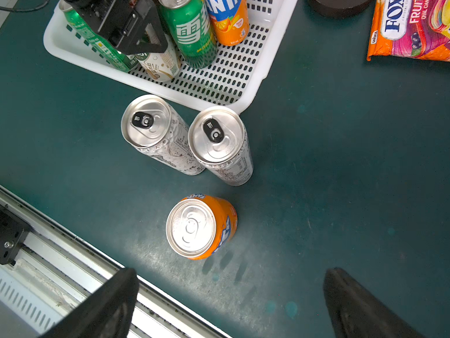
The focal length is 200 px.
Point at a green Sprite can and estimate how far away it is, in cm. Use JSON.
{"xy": [183, 12], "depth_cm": 26.5}
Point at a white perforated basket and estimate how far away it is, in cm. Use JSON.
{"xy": [225, 84], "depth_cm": 36.0}
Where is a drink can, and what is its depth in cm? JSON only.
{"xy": [154, 128], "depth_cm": 19.7}
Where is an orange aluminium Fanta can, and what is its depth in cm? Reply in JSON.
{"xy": [202, 217], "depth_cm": 20.3}
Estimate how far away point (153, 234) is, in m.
0.327
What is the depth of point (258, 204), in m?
0.311
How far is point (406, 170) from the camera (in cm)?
29.0
